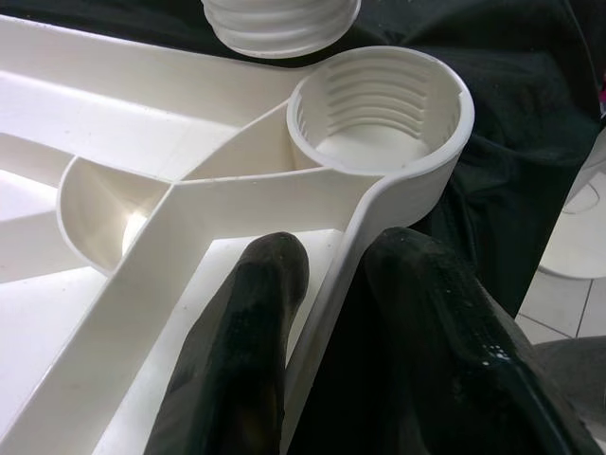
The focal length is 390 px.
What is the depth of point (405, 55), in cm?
12.6
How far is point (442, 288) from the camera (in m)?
0.06
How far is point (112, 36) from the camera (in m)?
0.17
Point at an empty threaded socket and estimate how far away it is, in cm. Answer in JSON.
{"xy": [379, 108], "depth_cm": 14.3}
